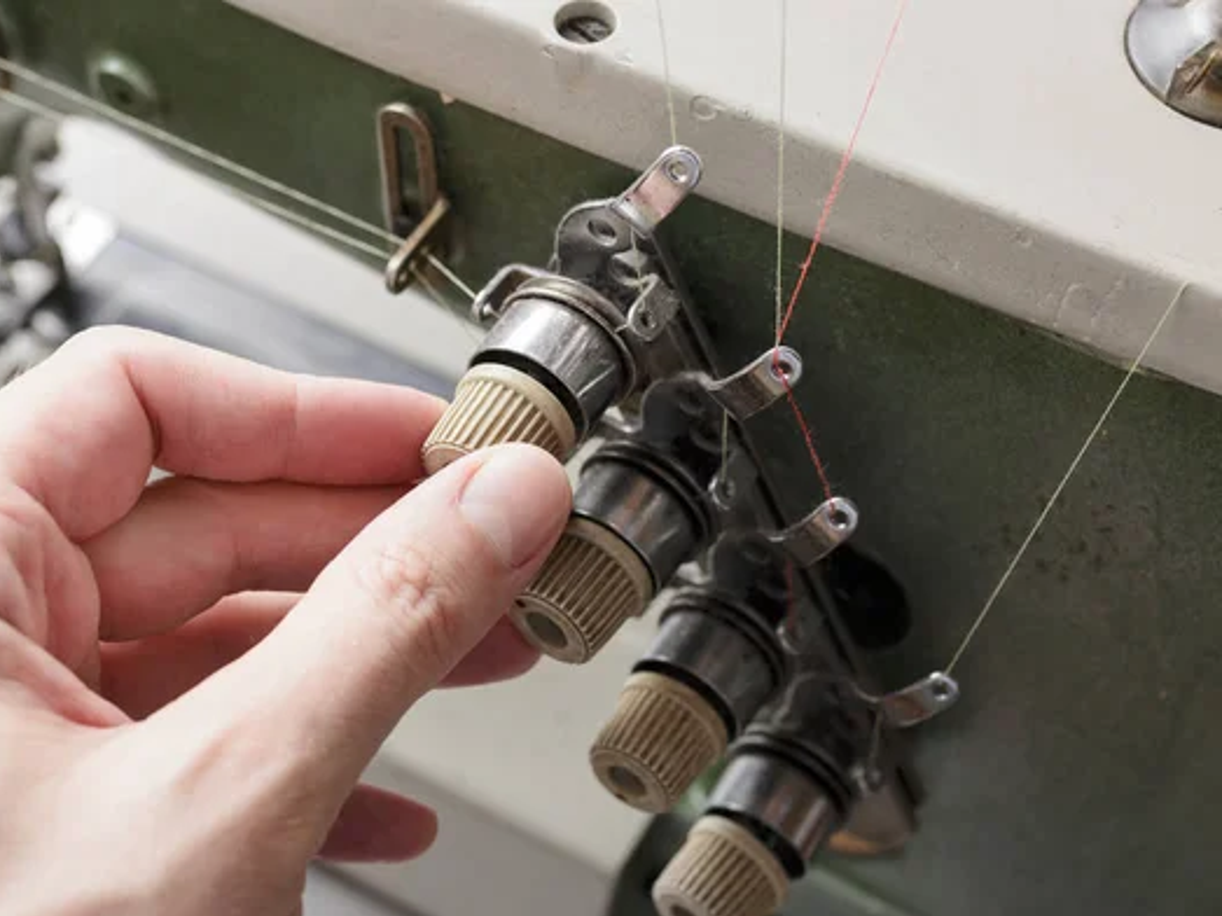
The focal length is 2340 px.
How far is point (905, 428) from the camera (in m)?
0.41
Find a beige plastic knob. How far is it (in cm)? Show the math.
Location: (498, 417)
Edges: (424, 442), (564, 407)
Apparent size = √((564 − 424)² + (442 − 407)²) = 144 px
Actual size ≈ 2.4 cm
Distance = focal length × actual size / apparent size = 2340 × 2.4 / 144 = 39.0 cm
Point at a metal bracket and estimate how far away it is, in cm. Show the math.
Location: (405, 197)
Edges: (405, 103), (412, 283)
Apparent size = √((412 − 405)² + (283 − 103)²) = 180 px
Actual size ≈ 3.4 cm
Distance = focal length × actual size / apparent size = 2340 × 3.4 / 180 = 44.2 cm
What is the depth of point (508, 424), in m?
0.39
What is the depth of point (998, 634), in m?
0.43
